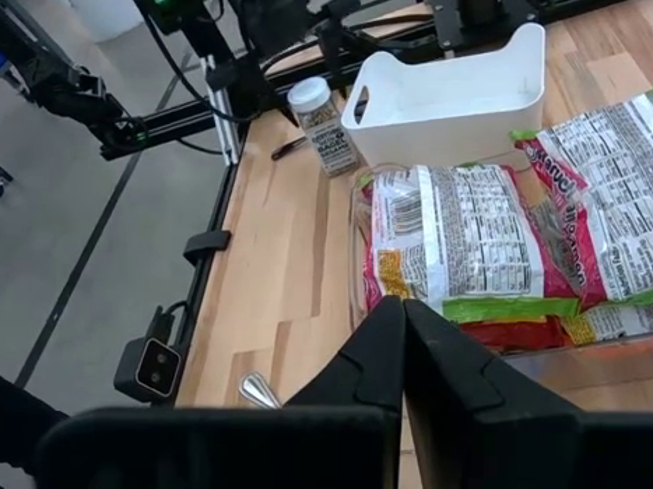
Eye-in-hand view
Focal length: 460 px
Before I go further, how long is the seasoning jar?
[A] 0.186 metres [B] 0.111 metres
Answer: B
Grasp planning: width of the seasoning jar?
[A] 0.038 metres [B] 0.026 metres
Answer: A
